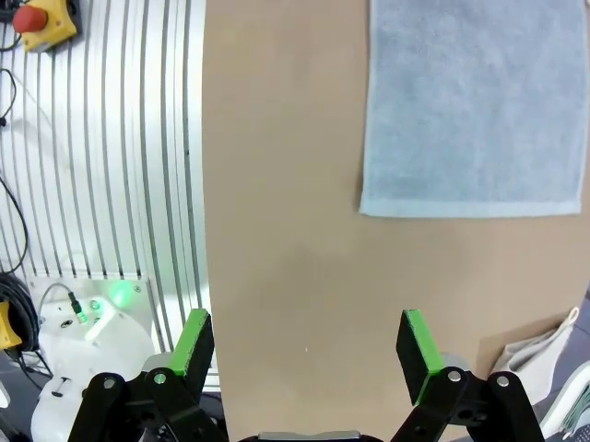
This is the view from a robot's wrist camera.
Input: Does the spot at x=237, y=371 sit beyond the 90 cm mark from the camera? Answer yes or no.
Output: No.
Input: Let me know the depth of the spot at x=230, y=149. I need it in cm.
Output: 28.8 cm.
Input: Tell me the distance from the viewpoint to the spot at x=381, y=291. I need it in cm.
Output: 35.1 cm.
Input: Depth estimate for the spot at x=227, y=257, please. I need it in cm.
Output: 32.0 cm.
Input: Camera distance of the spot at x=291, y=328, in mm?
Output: 354 mm.
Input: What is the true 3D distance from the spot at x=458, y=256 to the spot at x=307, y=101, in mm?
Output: 236 mm.
